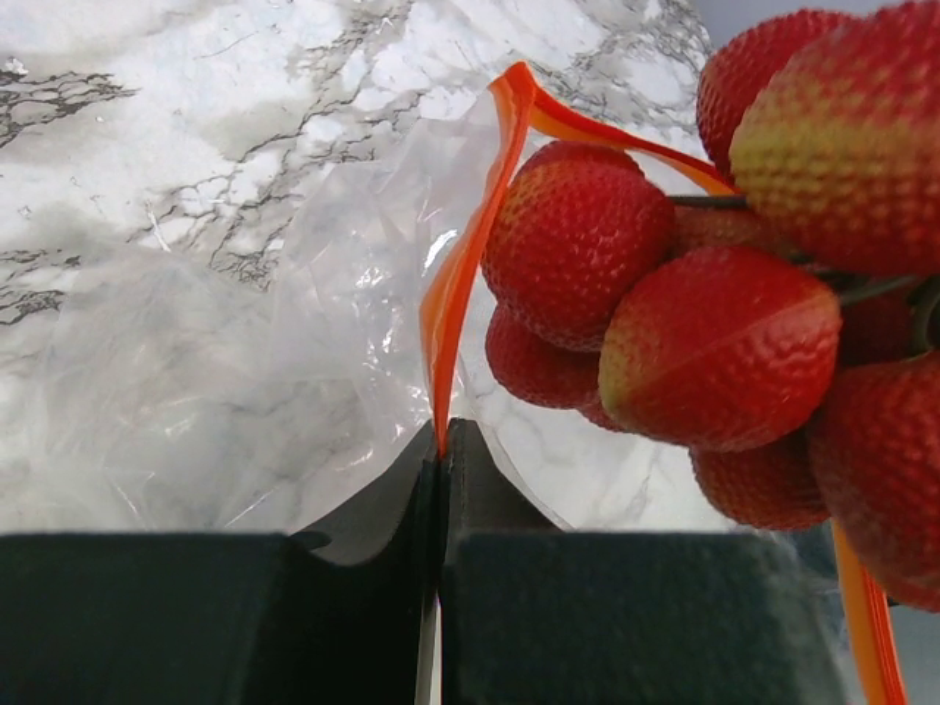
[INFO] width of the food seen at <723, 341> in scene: 0.03 meters
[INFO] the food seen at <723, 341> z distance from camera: 0.08 meters
